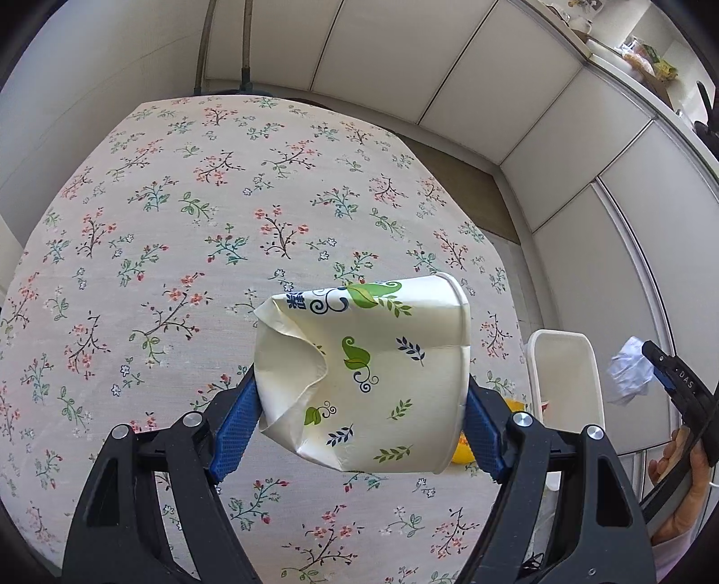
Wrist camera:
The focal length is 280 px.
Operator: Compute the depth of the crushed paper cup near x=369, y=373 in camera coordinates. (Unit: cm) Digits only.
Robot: 10.0
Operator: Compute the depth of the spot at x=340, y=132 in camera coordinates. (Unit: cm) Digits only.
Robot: 34.1
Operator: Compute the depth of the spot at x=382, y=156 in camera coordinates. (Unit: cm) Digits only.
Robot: 35.4
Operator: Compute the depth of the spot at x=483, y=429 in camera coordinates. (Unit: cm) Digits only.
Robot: 7.6
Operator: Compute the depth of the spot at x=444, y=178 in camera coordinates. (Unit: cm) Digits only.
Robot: 88.6
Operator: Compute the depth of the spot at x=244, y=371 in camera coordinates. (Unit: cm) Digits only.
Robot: 18.5
